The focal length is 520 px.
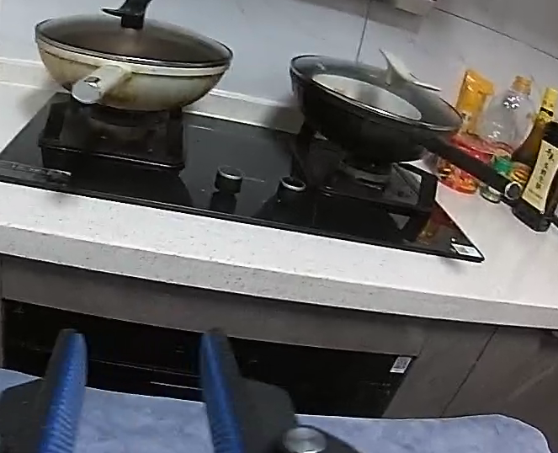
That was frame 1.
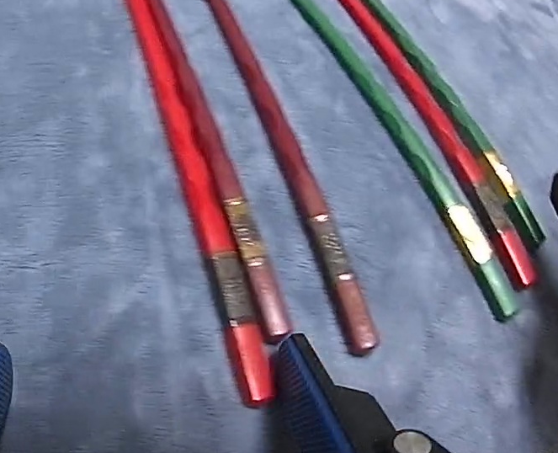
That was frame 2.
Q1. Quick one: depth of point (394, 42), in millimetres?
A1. 203

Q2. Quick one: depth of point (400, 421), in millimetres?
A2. 131

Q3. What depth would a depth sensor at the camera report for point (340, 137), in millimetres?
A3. 169

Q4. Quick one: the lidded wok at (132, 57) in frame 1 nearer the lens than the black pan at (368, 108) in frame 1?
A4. yep

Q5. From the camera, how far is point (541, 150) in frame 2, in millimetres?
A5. 204

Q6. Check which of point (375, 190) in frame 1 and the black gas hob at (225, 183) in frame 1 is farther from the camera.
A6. point (375, 190) in frame 1

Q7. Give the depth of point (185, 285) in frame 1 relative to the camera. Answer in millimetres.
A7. 596

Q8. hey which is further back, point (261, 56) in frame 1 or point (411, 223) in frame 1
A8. point (261, 56) in frame 1

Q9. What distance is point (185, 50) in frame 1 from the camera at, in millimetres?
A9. 754

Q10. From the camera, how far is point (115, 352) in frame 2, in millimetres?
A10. 117

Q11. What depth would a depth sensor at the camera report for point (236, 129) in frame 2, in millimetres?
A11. 158

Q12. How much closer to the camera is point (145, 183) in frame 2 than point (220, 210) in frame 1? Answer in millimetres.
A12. 552

